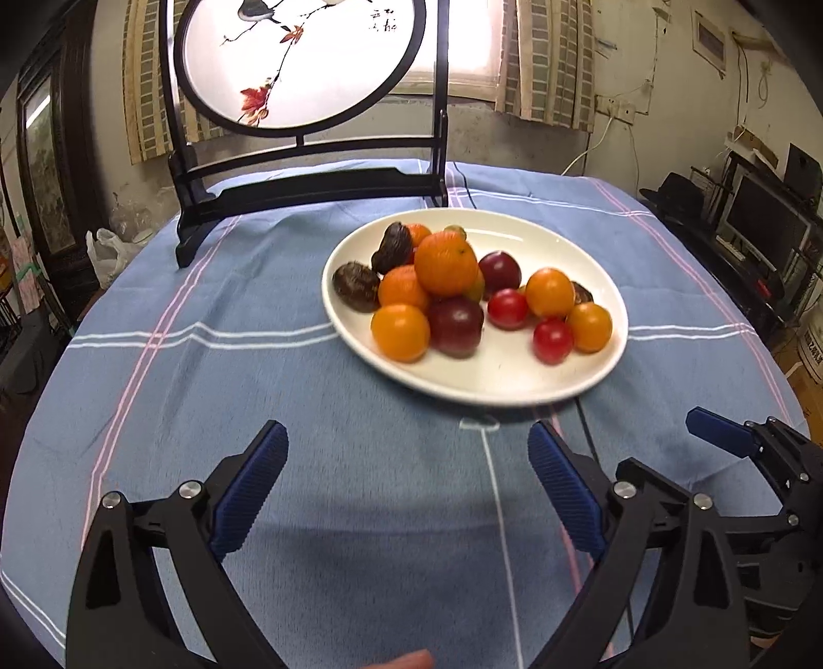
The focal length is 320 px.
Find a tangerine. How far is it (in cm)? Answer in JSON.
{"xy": [447, 268], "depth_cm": 19.2}
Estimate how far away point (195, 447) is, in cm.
16.6
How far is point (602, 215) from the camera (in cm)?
43.2
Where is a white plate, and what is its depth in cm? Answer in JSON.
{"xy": [504, 374], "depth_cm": 20.7}
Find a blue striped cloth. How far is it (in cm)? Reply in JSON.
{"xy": [407, 526], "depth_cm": 14.5}
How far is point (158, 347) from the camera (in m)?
0.224
